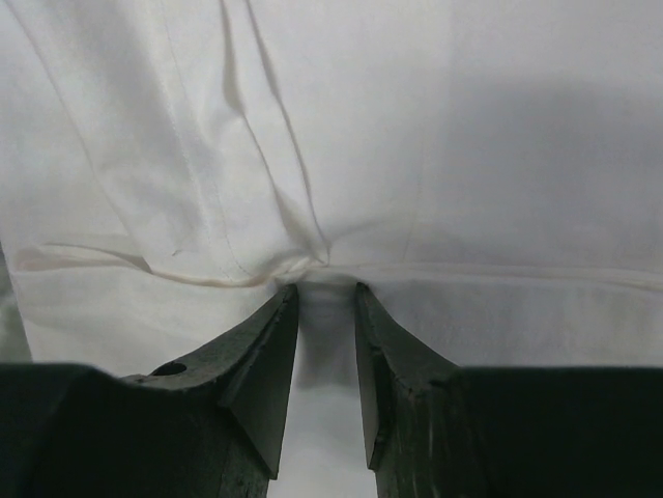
(1) Please identify which of the spot at (x=269, y=443) and the spot at (x=212, y=184) is nearest the camera. Reply in plain English.
Solution: Of the spot at (x=212, y=184) and the spot at (x=269, y=443), the one nearer the lens is the spot at (x=269, y=443).
(2) Along the viewing direction, how far away is the spot at (x=479, y=208)? Reply in plain English.
Solution: The range from the camera to the spot at (x=479, y=208) is 0.136 metres.
(3) Would you say the spot at (x=296, y=389) or the spot at (x=380, y=364) is farther from the camera? Reply in plain English.
Solution: Of the spot at (x=296, y=389) and the spot at (x=380, y=364), the one sitting further away is the spot at (x=296, y=389).
(4) does the spot at (x=534, y=469) exceed 0.05 metres in distance from the camera
Solution: No
(5) What is the distance between the camera and the spot at (x=56, y=62)? Reply in plain English.
Solution: Seen from the camera, the spot at (x=56, y=62) lies at a depth of 0.135 metres.
